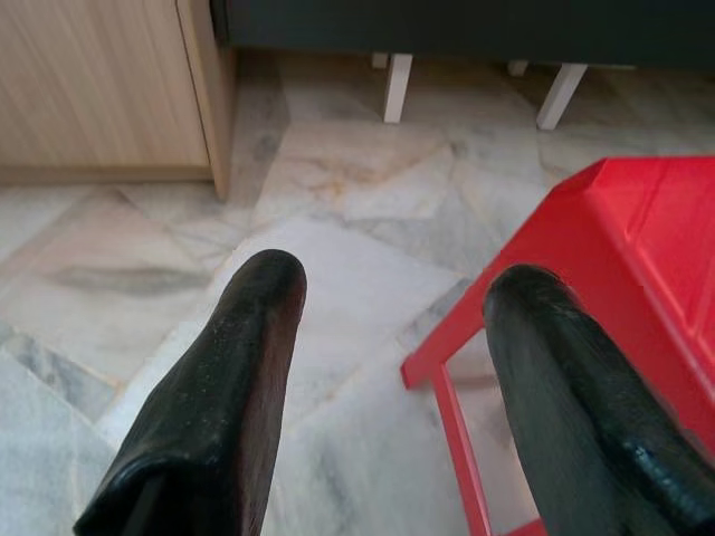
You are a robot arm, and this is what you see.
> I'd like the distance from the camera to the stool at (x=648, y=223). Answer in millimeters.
296 millimeters
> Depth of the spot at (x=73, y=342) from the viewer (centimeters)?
67.1 centimeters
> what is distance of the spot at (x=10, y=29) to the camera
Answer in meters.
0.572 meters
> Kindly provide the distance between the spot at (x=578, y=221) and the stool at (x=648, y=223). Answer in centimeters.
4.4 centimeters
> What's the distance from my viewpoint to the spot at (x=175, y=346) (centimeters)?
68.5 centimeters
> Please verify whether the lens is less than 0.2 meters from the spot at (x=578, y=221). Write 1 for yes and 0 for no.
0
